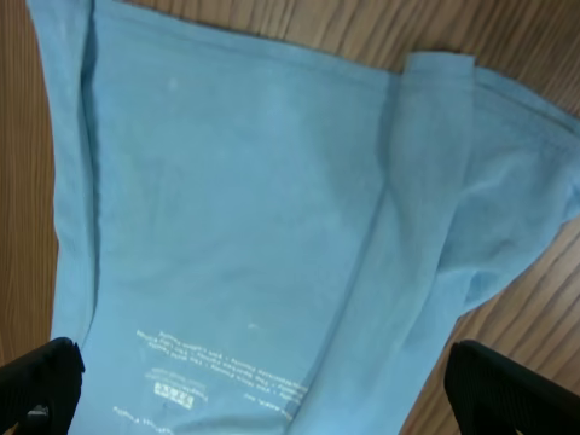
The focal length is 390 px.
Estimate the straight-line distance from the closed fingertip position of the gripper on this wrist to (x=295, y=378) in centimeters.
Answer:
24.6

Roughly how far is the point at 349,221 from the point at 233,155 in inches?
3.38

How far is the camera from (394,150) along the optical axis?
228 mm

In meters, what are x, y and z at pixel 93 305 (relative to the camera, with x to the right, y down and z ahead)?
(-0.180, 0.080, 0.346)

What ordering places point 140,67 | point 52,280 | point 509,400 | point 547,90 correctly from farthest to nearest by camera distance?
point 52,280
point 140,67
point 547,90
point 509,400

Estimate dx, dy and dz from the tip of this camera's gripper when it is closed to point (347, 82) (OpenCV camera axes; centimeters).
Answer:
(3.8, -10.9, 12.4)

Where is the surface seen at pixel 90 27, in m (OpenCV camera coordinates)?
(-0.128, -0.122, 0.240)

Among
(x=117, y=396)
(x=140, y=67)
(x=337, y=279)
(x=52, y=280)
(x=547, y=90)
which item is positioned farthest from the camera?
(x=117, y=396)

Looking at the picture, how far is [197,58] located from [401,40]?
0.117m

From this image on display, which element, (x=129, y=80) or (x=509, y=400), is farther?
(x=129, y=80)

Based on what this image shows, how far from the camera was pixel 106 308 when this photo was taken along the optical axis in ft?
1.134

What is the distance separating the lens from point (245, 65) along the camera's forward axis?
0.747ft

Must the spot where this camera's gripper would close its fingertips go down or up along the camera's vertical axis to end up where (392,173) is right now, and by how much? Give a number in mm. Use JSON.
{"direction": "up", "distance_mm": 60}

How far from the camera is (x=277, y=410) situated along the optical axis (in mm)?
342

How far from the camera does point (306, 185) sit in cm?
25.0

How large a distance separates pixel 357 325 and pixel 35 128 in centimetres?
28.2

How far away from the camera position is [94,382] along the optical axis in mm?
398

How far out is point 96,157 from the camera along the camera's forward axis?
280mm

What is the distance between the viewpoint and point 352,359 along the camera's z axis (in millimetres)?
297

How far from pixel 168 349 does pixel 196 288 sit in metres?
0.082

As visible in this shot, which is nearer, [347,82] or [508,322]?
[347,82]

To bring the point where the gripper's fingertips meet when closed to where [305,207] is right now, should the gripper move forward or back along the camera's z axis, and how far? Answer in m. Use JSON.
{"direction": "forward", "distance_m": 0.161}

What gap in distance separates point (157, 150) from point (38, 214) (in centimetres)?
14.3

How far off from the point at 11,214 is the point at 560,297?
41.9 cm

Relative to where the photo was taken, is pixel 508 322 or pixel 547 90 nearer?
pixel 547 90

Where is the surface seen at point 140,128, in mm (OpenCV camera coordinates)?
(-102, -61, 261)

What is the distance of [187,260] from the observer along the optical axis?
298mm
